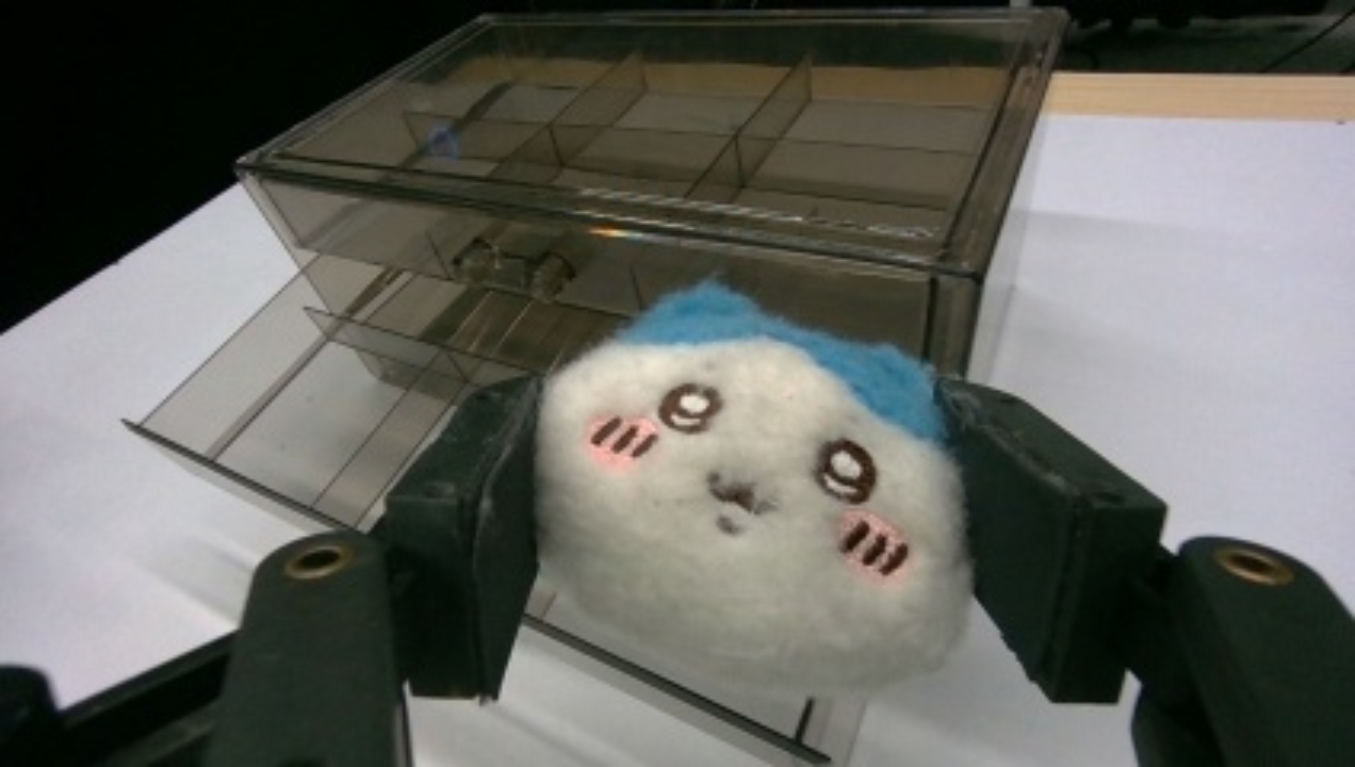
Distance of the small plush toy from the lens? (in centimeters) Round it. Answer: 7 cm
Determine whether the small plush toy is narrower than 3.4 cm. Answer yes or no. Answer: no
